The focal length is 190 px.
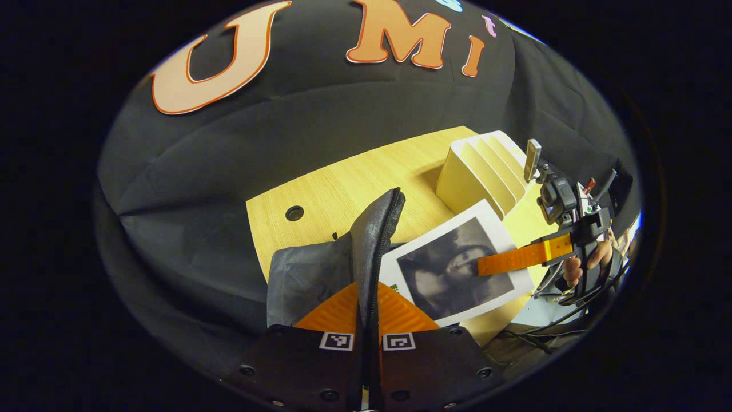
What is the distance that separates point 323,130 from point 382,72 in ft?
0.866

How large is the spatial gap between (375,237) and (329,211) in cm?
39.1

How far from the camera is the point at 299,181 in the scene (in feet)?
1.926

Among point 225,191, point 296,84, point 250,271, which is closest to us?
point 296,84

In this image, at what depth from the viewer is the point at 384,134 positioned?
0.639 metres

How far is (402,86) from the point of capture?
0.447 m

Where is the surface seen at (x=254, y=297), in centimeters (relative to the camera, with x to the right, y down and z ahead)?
(-51.3, 46.4, 65.0)

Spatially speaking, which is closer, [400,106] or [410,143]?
[400,106]

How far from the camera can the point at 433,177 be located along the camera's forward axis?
59.6 cm

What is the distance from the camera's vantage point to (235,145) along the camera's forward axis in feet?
1.159

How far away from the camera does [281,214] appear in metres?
0.504

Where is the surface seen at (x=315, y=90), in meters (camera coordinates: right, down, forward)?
(-0.119, -0.334, 0.348)

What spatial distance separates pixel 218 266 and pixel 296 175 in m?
0.532

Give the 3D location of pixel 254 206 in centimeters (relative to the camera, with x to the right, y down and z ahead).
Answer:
(-36.4, -1.5, 52.7)

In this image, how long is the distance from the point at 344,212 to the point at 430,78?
615 millimetres

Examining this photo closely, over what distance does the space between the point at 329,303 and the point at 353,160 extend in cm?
61.4

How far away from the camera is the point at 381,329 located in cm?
7.6

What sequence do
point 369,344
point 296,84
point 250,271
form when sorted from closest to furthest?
1. point 369,344
2. point 296,84
3. point 250,271

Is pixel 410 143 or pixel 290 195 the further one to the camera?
pixel 410 143

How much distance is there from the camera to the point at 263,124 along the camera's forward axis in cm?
35.5

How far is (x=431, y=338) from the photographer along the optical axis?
5.9 centimetres

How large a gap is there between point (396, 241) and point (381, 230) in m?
0.329

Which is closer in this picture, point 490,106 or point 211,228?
point 211,228
